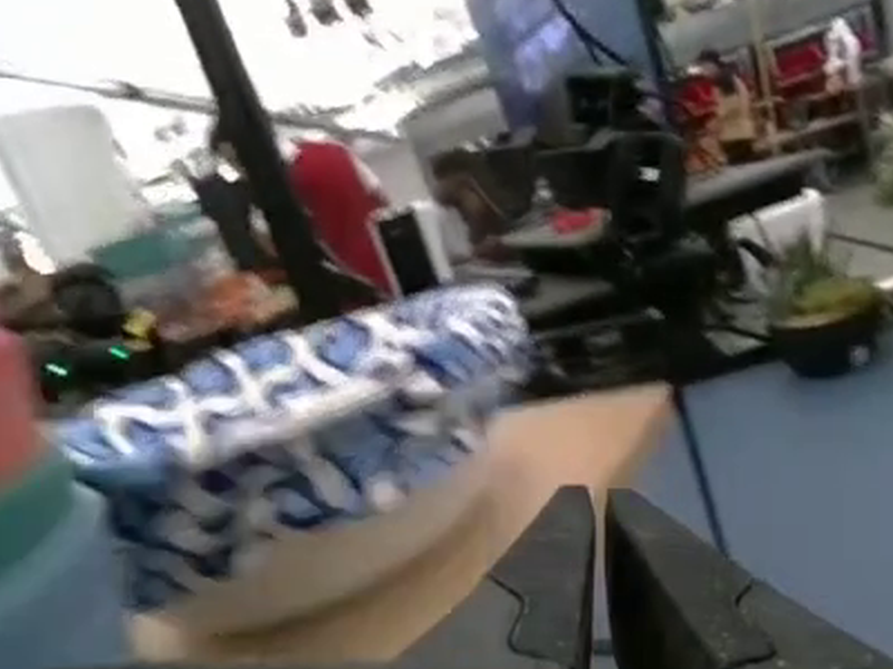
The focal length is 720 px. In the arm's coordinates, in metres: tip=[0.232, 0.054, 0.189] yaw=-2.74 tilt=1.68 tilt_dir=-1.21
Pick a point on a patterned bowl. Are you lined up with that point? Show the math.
Patterned bowl: pixel (289, 444)
Going straight down, the gripper lands: below the image
Gap right in the image ≈ -0.072 m
Gap up in the image ≈ 0.074 m
Image right, in the arm's axes = (cos(yaw), sin(yaw)) = (cos(-2.74), sin(-2.74)) = (-0.920, -0.391)
Image up, in the arm's axes = (-sin(yaw), cos(yaw)) = (0.391, -0.920)
Move = gap right × image right + gap up × image up = -0.072 × (-0.920, -0.391) + 0.074 × (0.391, -0.920) = (0.095, -0.040) m
Target = tip + move = (0.232, 0.054) + (0.095, -0.040) = (0.327, 0.014) m
Length of the move = √(0.095² + (-0.040)²) = 0.103 m
Lined up (within 0.02 m)? 0.103 ≥ 0.02, so no
